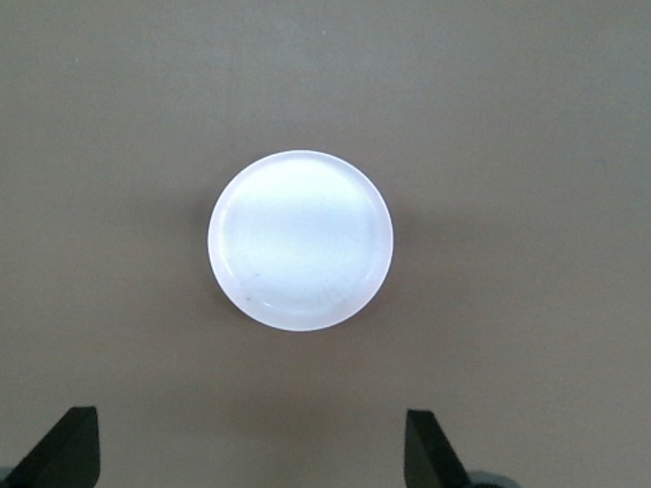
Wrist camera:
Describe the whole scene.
A round, white, plate-like object with a smooth rim lies on a plain grey-brown surface, with soft shadows around it. Two dark gripper fingers poke in at the lower left and lower right. Nothing else is on the surface apart from a few tiny specks.
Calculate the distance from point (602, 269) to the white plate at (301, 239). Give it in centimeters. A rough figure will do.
32
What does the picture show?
A round white object that looks like a plate or shallow dish sits on a plain grey-brown surface, with two dark gripper fingers at the bottom edge.
